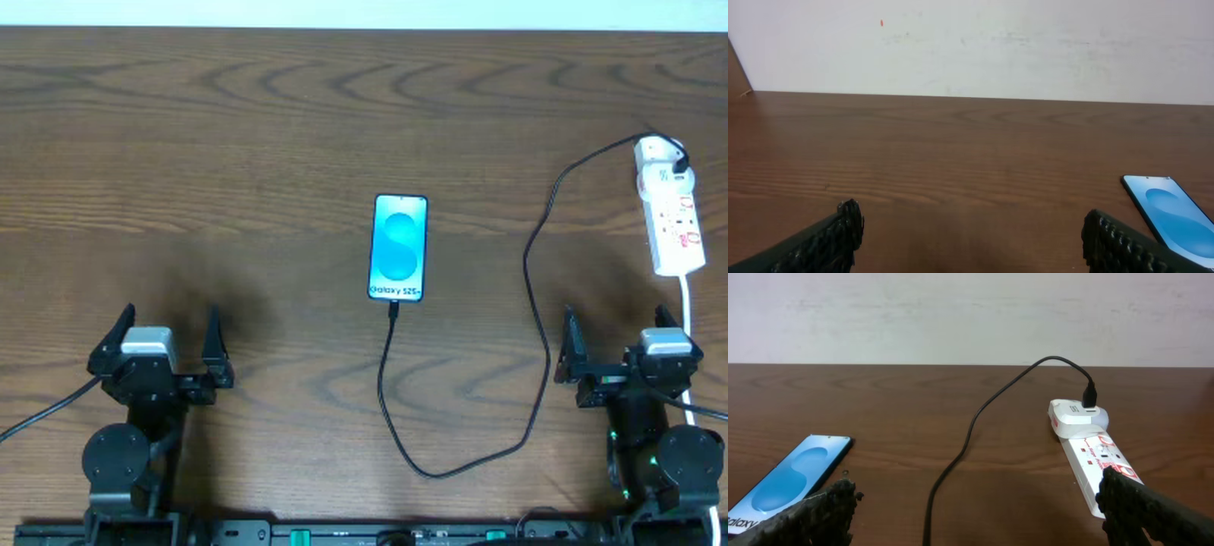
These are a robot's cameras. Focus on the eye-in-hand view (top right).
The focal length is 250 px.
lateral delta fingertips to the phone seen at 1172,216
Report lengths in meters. Right: 0.246 m.
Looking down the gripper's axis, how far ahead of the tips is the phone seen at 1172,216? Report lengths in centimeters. 15.7 cm.
